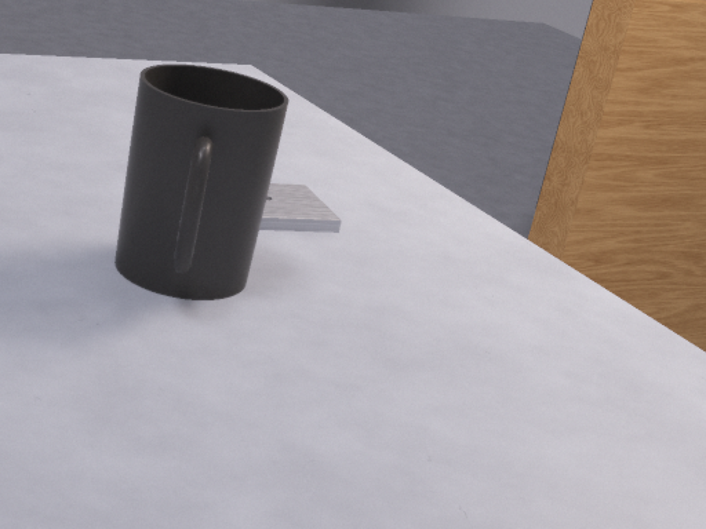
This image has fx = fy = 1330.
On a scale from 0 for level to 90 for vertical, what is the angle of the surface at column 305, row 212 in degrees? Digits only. 2
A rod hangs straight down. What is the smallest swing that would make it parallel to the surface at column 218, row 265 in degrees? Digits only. 2
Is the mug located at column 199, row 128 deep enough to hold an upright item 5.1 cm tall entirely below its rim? yes
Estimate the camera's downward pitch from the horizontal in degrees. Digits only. 21
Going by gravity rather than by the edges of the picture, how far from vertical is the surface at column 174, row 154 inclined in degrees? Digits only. 1
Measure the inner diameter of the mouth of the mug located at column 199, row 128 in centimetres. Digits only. 7.8
